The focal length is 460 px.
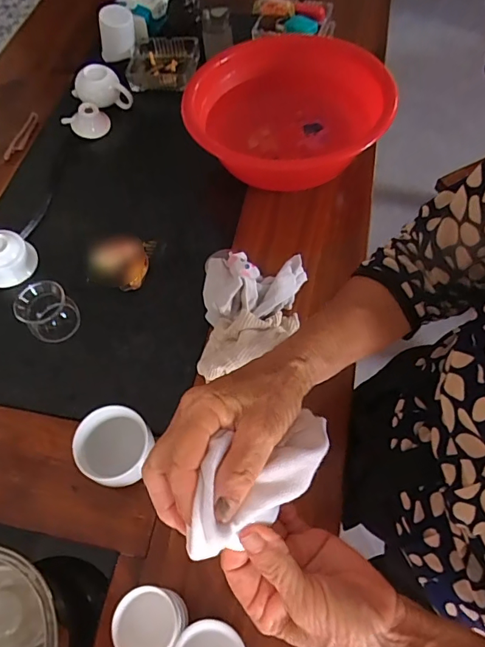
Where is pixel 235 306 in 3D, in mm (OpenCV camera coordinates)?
(-9, -21, 565)

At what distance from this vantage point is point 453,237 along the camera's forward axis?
336 mm

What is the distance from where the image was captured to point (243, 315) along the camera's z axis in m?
0.55

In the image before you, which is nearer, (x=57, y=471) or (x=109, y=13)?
(x=57, y=471)

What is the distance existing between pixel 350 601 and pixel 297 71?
741mm

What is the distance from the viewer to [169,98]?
849 mm

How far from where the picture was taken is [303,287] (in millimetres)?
605

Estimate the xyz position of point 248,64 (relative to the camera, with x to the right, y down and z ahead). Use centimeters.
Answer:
(1.0, -41.4, 73.8)

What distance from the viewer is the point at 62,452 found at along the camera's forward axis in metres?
0.52

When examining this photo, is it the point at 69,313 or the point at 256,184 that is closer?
the point at 69,313

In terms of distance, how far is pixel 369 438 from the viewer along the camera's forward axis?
460 mm

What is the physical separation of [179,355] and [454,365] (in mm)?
348

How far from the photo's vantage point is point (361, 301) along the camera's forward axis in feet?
1.15

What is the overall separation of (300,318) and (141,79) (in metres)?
0.58

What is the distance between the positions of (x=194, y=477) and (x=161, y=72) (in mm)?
826

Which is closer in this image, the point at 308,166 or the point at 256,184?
the point at 308,166

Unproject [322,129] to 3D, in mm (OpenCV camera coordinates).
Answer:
(124, -301, 717)

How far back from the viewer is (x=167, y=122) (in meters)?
0.84

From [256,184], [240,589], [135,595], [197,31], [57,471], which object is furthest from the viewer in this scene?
[197,31]

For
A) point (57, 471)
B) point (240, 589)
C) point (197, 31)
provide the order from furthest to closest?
point (197, 31) → point (57, 471) → point (240, 589)

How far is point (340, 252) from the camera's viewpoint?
63.2 centimetres

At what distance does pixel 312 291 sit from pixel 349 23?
0.63 metres

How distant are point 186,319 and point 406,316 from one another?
1.022 feet
